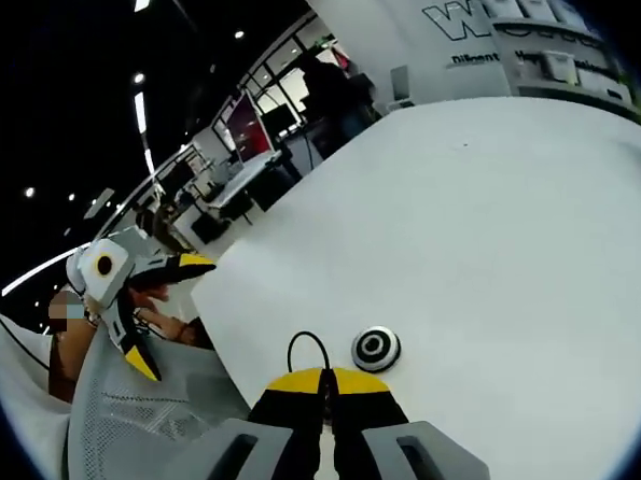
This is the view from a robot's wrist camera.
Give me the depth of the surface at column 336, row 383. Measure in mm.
81mm.

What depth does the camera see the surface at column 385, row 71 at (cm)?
166.8cm.

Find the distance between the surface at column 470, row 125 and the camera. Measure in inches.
18.2in.

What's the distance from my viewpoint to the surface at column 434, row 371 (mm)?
147mm.

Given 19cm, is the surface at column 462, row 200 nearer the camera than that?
No.

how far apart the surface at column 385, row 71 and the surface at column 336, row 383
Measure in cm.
238.2cm.

